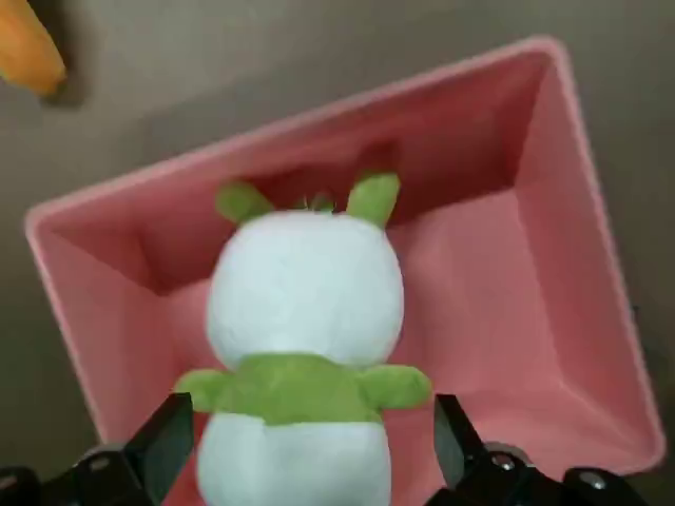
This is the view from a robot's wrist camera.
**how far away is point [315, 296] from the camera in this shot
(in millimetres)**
Somewhere near 213 millimetres.

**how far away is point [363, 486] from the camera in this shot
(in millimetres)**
Somewhere near 179 millimetres.

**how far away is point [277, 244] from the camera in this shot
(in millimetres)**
Somewhere near 223 millimetres.

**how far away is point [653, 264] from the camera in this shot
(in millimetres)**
Somewhere near 300 millimetres.

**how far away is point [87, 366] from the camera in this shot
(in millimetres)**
Somewhere near 255 millimetres.

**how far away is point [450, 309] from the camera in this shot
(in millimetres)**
Somewhere near 316 millimetres.

